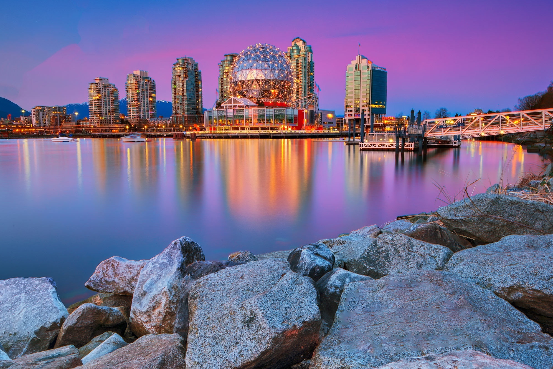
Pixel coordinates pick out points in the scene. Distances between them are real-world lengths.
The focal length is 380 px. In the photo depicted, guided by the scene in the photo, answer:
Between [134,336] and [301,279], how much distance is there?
2346 mm

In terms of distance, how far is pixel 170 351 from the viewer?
284cm

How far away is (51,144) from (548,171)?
223 feet

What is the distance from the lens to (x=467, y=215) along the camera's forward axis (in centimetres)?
507

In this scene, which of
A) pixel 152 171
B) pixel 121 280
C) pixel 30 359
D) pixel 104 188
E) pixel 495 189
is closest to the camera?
pixel 30 359

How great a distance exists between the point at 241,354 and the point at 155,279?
6.74 feet

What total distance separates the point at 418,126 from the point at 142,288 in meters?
41.0

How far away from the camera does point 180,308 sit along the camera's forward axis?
11.8 ft

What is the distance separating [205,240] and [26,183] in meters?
13.4

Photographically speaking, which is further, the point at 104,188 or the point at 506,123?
the point at 506,123

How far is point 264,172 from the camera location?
70.7ft

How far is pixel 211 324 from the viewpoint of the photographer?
2753mm

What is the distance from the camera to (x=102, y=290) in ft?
16.7

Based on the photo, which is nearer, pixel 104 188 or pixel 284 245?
pixel 284 245

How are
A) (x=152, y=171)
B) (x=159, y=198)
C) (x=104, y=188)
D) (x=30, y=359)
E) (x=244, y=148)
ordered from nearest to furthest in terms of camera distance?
(x=30, y=359) → (x=159, y=198) → (x=104, y=188) → (x=152, y=171) → (x=244, y=148)

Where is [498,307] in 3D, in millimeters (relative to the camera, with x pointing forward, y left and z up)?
(2839, -1675, -926)

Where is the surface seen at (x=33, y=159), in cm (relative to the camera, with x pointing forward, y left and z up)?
(3119, 2009, 204)

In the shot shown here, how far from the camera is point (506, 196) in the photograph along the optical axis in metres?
4.94

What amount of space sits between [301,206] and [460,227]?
7.34 meters

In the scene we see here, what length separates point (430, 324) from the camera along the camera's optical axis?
253cm

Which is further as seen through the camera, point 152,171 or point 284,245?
point 152,171

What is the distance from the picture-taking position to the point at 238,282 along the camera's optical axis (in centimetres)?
319

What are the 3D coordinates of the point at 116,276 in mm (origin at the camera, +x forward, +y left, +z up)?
(5063, 2148, -1230)
